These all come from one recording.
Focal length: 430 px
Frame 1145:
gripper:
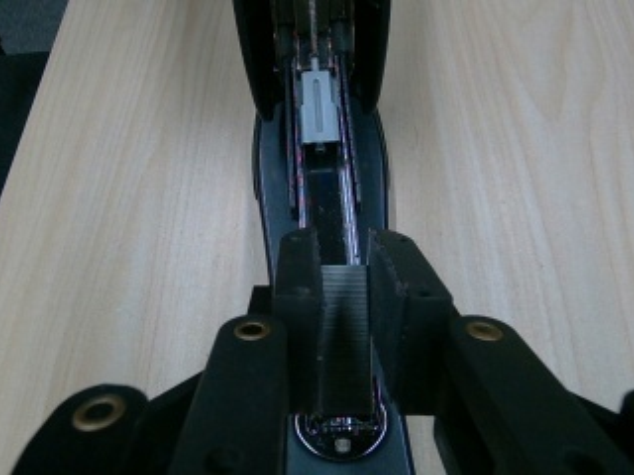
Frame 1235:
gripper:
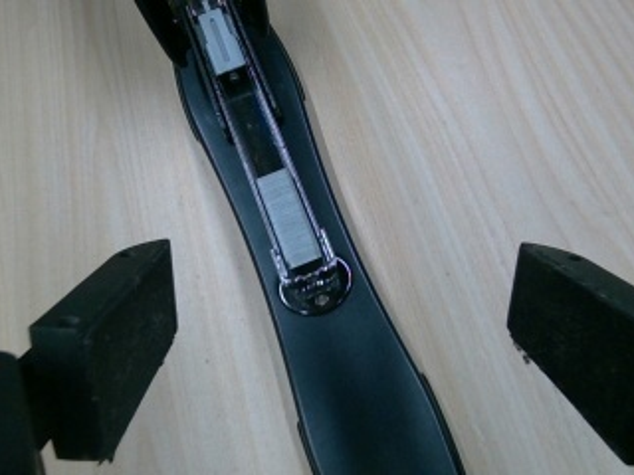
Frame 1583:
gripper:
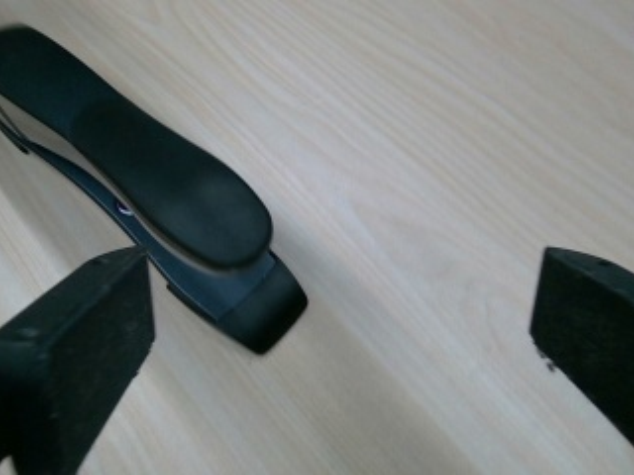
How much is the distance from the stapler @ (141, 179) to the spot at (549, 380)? 8.4in
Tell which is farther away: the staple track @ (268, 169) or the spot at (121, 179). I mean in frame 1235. The spot at (121, 179)
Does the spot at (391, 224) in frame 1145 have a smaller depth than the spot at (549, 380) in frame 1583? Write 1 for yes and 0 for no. 1
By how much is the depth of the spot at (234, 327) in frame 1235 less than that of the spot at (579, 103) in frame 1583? 4.5in
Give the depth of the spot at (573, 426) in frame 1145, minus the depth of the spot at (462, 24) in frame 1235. -6.1in
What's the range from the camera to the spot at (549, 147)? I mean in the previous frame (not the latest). 7.4in
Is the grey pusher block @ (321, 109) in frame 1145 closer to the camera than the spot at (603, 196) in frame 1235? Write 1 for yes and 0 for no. 1
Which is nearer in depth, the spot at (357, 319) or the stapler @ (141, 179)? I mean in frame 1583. The stapler @ (141, 179)
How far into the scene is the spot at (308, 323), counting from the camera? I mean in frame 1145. 3.0in
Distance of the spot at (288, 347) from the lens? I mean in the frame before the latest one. 6.2in
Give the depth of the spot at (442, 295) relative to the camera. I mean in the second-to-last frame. 6.9in
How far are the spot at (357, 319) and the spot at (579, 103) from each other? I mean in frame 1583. 8.4in
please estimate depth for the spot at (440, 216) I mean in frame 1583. 10.0in
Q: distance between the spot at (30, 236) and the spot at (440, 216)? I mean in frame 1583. 9.2in
